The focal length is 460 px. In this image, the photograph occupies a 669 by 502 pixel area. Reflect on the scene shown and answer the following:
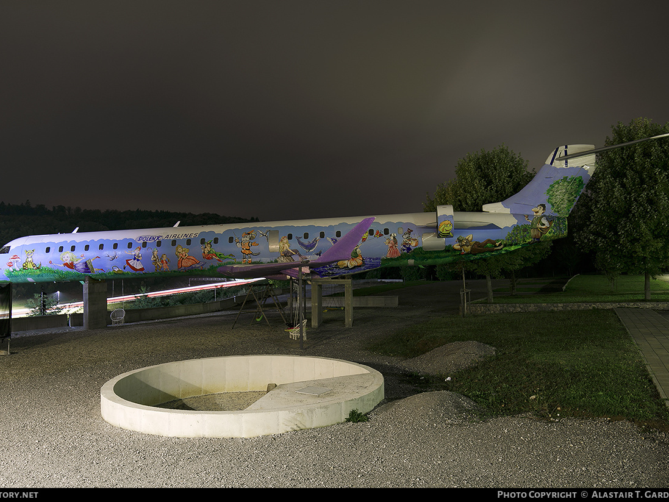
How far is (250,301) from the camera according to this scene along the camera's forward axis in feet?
124

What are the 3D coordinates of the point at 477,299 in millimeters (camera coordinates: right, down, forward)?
(9460, 3242, 30716)

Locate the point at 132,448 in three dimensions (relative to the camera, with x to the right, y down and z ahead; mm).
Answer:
(-2871, 2802, 6522)

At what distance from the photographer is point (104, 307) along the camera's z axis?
913 inches

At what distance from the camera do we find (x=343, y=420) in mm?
7388

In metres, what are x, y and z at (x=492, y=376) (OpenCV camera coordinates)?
(3.53, 2.80, 10.35)

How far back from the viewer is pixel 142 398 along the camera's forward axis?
9.55m

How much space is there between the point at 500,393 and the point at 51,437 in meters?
7.92

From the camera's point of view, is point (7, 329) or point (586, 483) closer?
point (586, 483)

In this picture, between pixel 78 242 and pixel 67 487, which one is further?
pixel 78 242

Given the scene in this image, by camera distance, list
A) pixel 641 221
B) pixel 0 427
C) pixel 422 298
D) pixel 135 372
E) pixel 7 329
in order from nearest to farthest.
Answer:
pixel 0 427 < pixel 135 372 < pixel 7 329 < pixel 641 221 < pixel 422 298

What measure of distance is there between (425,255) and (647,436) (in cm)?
1533

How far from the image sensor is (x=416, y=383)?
10.8 m

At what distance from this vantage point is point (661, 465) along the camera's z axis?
17.7 ft

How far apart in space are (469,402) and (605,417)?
6.87 ft

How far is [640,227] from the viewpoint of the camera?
2246 cm

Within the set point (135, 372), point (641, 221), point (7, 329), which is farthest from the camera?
point (641, 221)

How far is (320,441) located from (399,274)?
69.1 m

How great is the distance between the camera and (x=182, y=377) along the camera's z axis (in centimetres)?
1030

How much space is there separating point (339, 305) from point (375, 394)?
2322 cm

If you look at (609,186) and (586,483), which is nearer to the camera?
(586,483)

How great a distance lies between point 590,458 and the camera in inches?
225

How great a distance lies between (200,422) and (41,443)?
97.6 inches
